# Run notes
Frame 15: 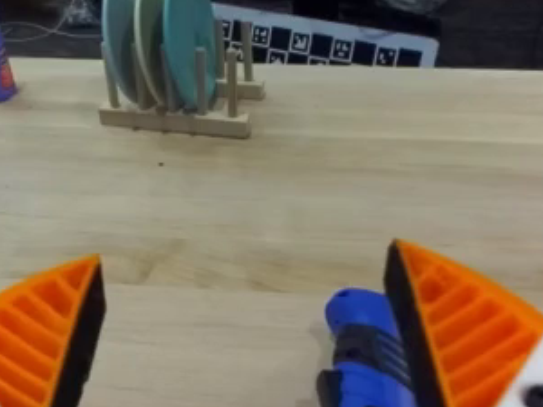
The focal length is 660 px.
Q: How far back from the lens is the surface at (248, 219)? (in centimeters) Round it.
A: 46
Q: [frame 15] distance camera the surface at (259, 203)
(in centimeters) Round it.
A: 48
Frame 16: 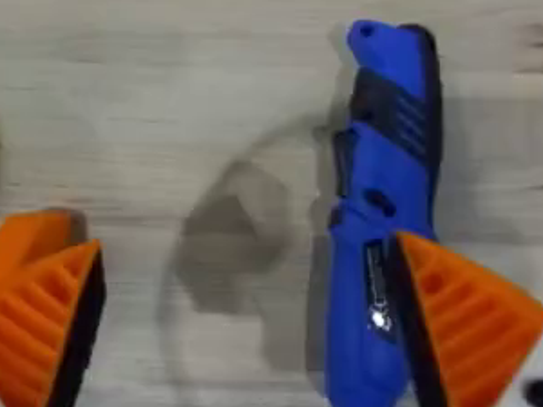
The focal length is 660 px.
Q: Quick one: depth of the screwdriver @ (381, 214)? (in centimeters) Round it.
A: 33
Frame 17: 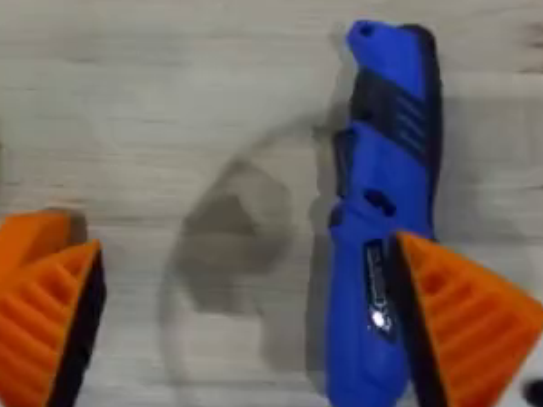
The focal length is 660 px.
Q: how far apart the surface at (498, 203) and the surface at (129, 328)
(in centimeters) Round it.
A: 22
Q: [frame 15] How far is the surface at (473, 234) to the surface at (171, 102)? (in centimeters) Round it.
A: 25
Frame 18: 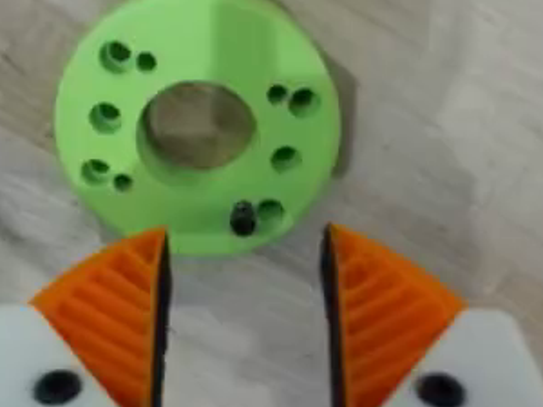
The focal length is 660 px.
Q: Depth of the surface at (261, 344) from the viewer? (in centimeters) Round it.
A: 27
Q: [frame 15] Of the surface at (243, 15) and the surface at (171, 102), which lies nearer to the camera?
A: surface at (171, 102)
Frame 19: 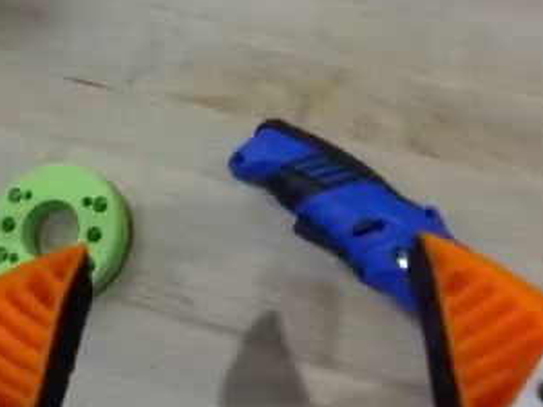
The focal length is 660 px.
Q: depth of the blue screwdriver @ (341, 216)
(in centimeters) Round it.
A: 36
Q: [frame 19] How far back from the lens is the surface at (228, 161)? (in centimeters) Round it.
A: 40
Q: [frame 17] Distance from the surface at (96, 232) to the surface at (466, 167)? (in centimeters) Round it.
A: 21
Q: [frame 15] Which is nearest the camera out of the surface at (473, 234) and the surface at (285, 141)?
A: surface at (473, 234)
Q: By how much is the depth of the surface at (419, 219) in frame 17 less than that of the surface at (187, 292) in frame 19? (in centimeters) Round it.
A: 7
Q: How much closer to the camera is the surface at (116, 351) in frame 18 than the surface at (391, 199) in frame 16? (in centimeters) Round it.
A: 17
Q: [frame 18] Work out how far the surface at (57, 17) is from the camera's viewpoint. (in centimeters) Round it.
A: 21
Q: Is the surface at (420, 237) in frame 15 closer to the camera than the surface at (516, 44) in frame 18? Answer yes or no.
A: No.
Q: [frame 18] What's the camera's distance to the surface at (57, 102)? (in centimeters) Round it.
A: 20
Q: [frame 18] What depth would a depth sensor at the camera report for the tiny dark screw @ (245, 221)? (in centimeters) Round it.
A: 22
